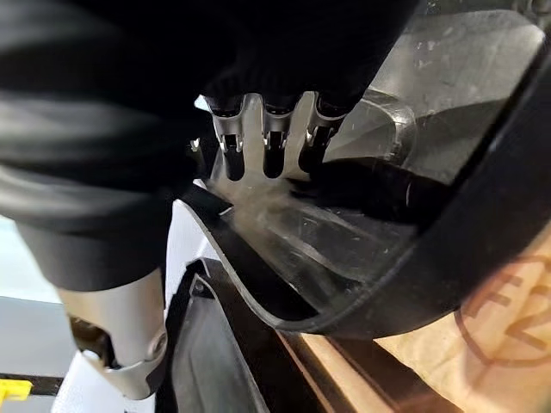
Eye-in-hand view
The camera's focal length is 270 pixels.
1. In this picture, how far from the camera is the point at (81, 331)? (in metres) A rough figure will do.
0.08 metres.
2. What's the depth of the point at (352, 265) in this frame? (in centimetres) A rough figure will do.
14 centimetres.
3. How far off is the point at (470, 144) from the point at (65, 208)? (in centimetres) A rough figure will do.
14 centimetres.
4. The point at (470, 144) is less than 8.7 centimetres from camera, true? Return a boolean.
False
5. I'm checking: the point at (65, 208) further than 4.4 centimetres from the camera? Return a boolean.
True
